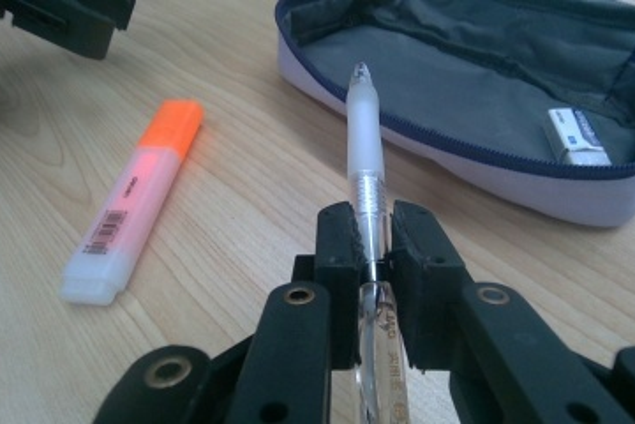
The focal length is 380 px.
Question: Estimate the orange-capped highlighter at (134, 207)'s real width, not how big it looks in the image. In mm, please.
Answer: Probably around 25 millimetres.

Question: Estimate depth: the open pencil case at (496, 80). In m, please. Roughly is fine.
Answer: I'd say 0.24 metres.

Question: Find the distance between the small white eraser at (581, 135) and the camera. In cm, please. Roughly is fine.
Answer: Looks like 19 centimetres.

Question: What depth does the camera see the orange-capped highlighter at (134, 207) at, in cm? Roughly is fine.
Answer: Somewhere near 17 centimetres.

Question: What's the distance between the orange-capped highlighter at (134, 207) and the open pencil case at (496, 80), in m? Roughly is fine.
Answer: I get 0.21 metres.

